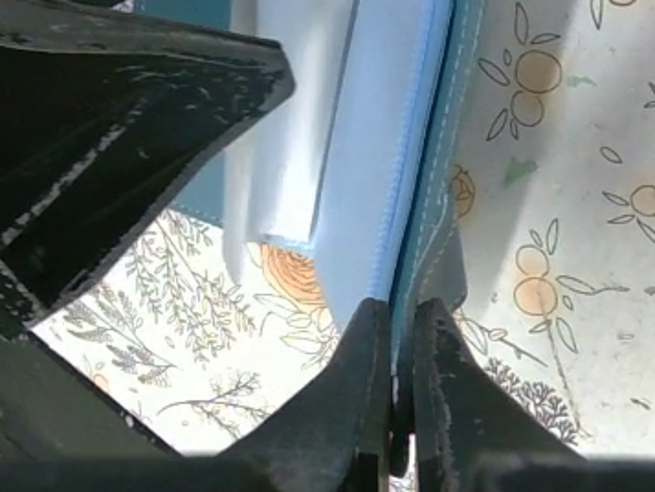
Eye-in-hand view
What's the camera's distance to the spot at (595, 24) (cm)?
Approximately 19 centimetres
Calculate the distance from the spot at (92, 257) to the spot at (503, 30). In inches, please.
Approximately 5 inches
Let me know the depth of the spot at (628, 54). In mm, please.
Approximately 184 millimetres
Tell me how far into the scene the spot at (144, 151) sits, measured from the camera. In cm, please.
Approximately 18 centimetres
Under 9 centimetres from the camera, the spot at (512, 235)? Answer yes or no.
No
